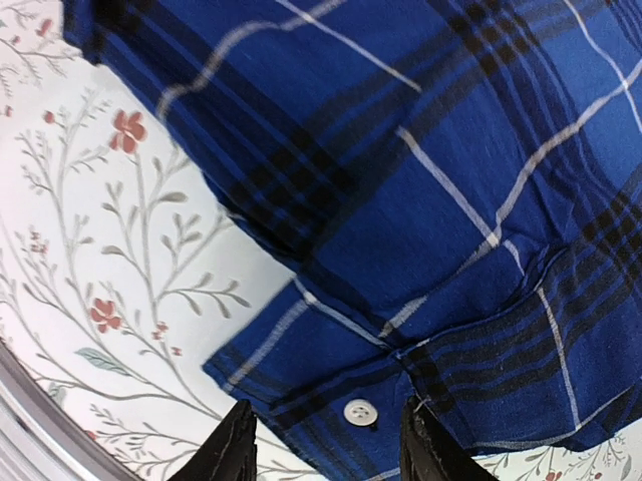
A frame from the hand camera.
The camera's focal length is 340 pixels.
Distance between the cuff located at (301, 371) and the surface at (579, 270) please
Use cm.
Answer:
11.8 centimeters
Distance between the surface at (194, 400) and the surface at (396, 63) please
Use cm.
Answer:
15.5 centimeters
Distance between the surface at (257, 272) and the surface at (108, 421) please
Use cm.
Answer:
10.6 centimeters
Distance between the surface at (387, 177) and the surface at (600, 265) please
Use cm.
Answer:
9.9 centimeters
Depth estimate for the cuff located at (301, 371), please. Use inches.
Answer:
4.7 inches
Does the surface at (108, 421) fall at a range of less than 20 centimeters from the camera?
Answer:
yes
